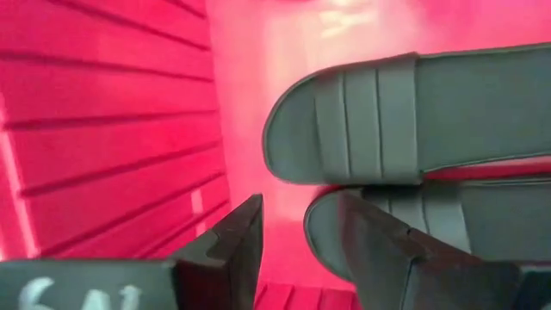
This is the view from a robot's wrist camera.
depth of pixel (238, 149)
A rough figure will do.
0.30 m
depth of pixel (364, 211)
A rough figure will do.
0.09 m
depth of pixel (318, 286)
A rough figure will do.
0.29 m
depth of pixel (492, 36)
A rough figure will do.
0.20 m
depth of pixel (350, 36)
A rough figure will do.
0.24 m
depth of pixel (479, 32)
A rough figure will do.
0.21 m
